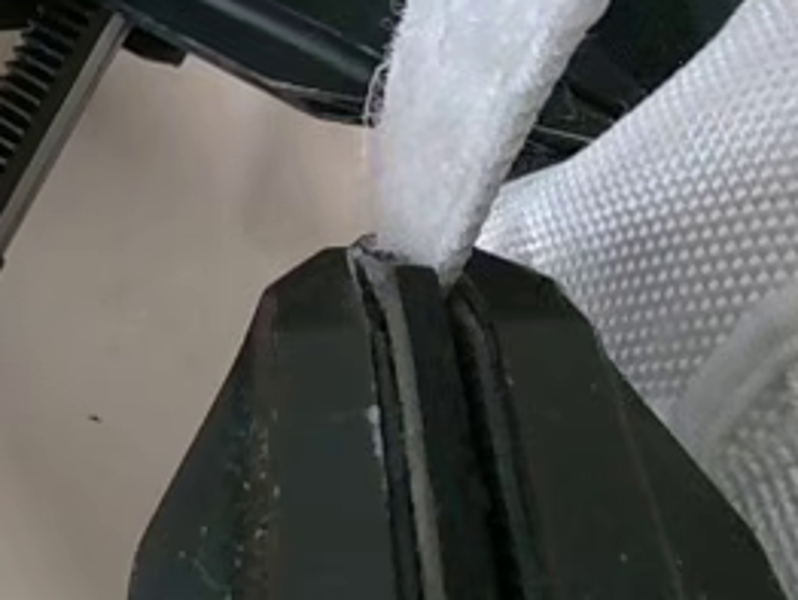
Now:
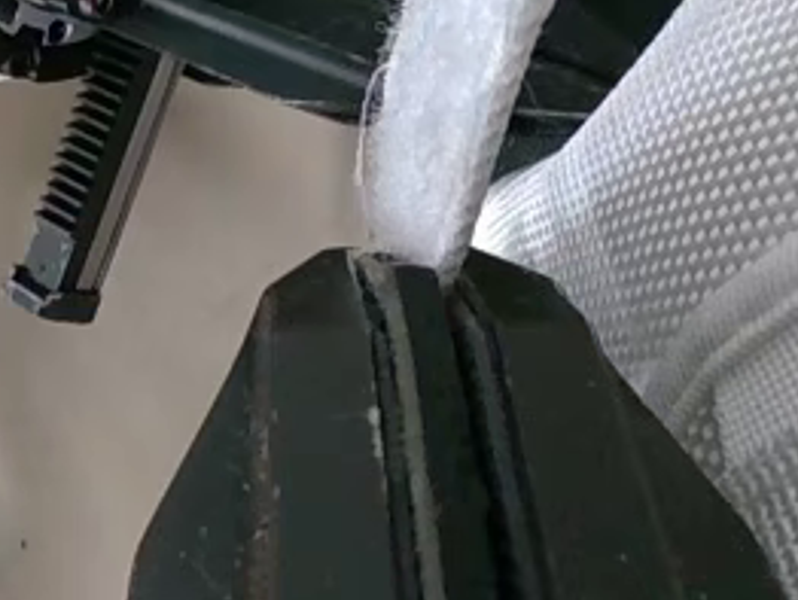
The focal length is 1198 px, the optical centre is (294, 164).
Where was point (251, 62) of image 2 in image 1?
[239, 38]
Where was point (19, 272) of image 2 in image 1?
out of view
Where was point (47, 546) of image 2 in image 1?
out of view
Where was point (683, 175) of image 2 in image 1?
[751, 188]
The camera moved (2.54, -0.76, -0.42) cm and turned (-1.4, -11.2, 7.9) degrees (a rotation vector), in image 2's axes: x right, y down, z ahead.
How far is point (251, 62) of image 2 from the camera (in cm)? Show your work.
Match in image 1: (239, 38)
Lens distortion: small
With the camera's turn undone = (239, 38) rotated by (1.4, 11.2, -7.9) degrees = (455, 0)
Disparity in x = 455 − 251 = 204 px
Pixels from centre = 455 − 294 = 161 px
Depth = (focal length × move right − pixels from centre × move ahead) / disparity = (1198 × 2.54 − 161 × (-0.42)) / 204 = (3042.92 − (-67.62)) / 204 = 3110.54 / 204 = 15.2 cm
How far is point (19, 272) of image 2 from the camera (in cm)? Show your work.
Match in image 1: out of view, so can't triangulate
Estimated depth ≈ 18.3 cm
